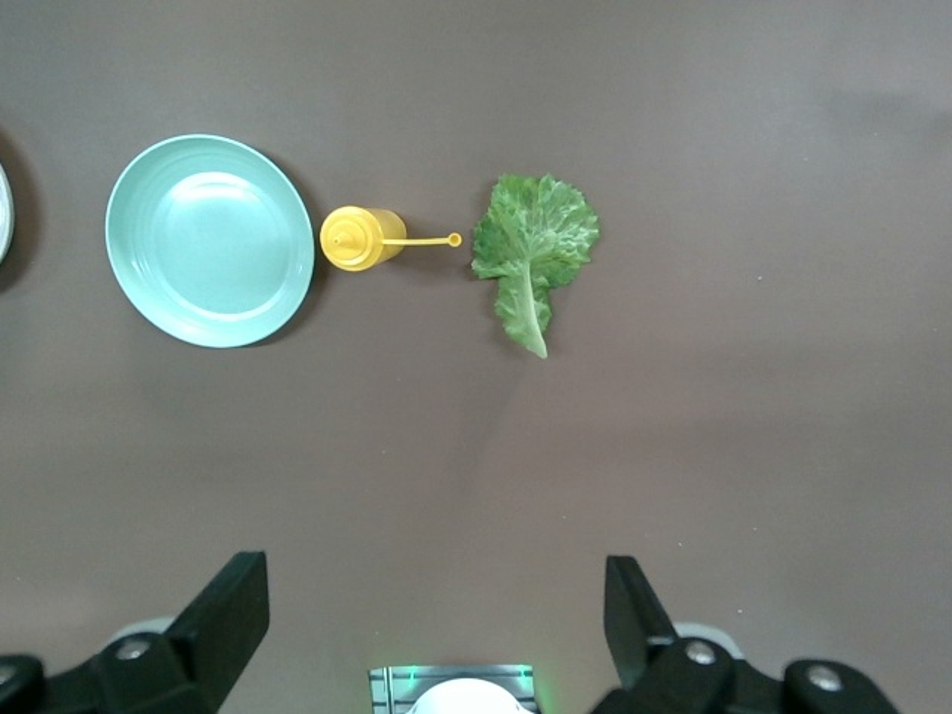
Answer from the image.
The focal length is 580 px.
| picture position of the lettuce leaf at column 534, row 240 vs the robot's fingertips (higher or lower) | Higher |
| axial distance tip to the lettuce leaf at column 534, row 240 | 399 millimetres |
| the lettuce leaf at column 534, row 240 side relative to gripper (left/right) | Right |
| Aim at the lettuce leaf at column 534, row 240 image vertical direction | Up |
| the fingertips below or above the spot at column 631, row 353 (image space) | Below |
